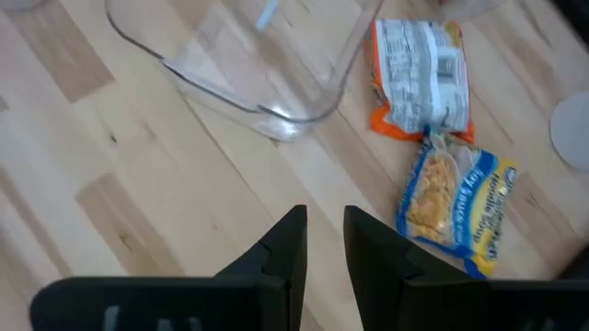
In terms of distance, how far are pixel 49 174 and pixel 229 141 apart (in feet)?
0.54

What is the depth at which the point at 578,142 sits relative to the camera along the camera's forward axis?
35.0 cm

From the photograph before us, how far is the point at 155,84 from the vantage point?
0.29m

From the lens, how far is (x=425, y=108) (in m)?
0.30

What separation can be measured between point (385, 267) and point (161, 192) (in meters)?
0.26

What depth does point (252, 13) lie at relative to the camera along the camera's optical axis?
32.0 centimetres

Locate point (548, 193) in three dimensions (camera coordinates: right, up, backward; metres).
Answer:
(0.294, -0.031, -0.338)

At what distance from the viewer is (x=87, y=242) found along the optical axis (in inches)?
10.45

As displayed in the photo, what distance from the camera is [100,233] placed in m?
0.27

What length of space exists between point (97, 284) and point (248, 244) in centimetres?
25.9

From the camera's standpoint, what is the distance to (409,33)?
12.30 inches

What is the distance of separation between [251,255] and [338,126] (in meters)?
0.26

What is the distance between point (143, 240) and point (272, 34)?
0.809 feet

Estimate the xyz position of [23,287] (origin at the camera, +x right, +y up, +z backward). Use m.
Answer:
(-0.232, -0.104, -0.253)

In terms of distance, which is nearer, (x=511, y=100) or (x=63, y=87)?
(x=63, y=87)

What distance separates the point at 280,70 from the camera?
0.32 metres

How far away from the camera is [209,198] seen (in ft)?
0.94

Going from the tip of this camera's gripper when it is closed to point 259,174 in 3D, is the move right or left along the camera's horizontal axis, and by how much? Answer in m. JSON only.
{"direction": "left", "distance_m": 0.044}

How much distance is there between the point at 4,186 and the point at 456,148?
1.380 ft

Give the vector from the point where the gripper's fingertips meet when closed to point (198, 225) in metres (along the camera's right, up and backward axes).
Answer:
(-0.101, -0.038, -0.172)

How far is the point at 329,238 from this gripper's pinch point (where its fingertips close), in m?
0.20

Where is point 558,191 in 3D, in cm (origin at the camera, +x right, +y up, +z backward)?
(30.7, -2.9, -34.0)

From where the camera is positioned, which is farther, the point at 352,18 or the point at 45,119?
the point at 352,18

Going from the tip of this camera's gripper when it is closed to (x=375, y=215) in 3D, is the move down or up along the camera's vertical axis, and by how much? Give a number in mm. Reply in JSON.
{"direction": "down", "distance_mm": 32}

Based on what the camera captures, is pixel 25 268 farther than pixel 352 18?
No
